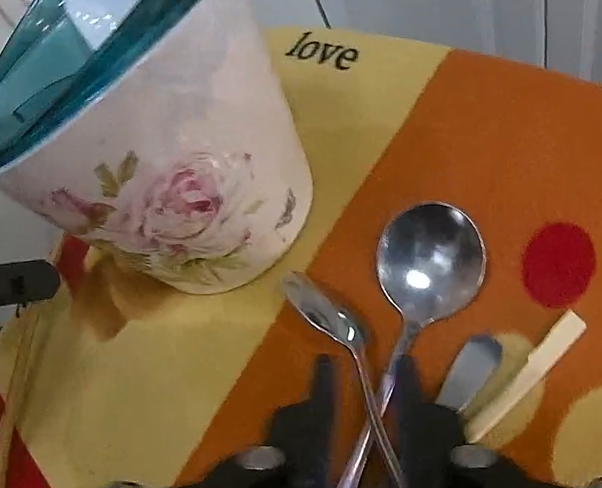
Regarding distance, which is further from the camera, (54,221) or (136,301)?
(136,301)

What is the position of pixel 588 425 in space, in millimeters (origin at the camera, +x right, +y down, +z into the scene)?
(90, 59, 116)

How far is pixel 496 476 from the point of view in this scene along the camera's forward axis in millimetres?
67

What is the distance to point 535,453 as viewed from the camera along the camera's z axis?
0.119 meters

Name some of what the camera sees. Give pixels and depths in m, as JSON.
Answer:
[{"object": "smaller teaspoon", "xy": [326, 314], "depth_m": 0.168}, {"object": "round soup spoon", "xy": [432, 251], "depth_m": 0.150}, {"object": "pale flat stick", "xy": [536, 365], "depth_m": 0.130}]

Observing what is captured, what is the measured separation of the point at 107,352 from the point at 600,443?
21.4 centimetres

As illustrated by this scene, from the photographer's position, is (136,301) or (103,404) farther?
(136,301)

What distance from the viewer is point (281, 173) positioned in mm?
170

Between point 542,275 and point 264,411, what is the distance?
11.5 cm

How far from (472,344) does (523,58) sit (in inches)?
25.60

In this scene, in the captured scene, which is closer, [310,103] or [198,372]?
[198,372]

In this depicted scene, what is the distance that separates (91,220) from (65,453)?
13.6 centimetres

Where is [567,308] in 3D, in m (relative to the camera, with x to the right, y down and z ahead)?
(0.092, 0.022, 0.137)

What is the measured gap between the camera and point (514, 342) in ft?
0.459

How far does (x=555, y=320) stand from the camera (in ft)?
0.451

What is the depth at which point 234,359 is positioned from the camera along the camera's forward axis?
0.587 ft

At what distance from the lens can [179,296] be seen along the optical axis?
207mm

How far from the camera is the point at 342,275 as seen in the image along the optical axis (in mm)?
179
